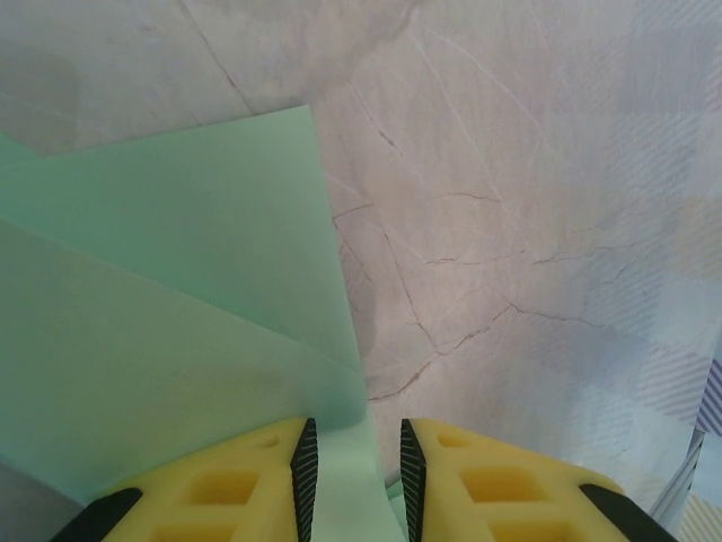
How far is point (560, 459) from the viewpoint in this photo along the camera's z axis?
206 mm

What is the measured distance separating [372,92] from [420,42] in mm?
17

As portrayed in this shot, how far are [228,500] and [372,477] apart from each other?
52 millimetres

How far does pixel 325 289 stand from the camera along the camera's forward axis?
9.0 centimetres

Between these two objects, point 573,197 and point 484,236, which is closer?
point 484,236

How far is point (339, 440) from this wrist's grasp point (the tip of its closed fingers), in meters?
0.01

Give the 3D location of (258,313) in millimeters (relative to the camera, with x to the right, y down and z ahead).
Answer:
(-18, 7, 81)

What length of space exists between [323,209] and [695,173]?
0.853 ft

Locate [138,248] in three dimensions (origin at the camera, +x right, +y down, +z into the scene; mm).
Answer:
(-32, -3, 65)

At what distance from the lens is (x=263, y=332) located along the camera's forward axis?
8.3cm

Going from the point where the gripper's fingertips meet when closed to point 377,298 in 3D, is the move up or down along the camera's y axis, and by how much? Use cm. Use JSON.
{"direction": "up", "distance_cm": 2.9}

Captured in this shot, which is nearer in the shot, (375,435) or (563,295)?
(375,435)

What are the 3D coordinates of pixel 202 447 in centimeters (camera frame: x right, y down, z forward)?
(-2.8, 3.2, 8.0)

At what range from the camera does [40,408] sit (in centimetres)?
6.1

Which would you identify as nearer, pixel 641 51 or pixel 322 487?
pixel 322 487

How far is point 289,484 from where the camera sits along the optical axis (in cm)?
6.7

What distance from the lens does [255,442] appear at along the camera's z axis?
0.08m

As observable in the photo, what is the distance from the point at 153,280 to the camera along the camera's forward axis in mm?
68

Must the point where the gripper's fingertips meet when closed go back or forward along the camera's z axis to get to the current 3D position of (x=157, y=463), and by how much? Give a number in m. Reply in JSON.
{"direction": "back", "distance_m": 0.018}

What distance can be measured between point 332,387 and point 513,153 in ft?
0.27

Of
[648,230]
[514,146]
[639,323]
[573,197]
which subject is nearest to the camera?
[514,146]

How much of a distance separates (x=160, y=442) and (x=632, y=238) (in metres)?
0.21

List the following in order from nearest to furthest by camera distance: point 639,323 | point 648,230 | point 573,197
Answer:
1. point 573,197
2. point 648,230
3. point 639,323

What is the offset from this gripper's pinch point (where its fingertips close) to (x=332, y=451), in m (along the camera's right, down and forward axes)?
(-0.006, 0.006, 0.010)

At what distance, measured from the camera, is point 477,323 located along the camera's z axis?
131 millimetres

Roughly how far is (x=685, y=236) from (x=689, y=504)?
1.442 feet

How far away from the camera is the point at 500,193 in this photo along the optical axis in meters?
0.12
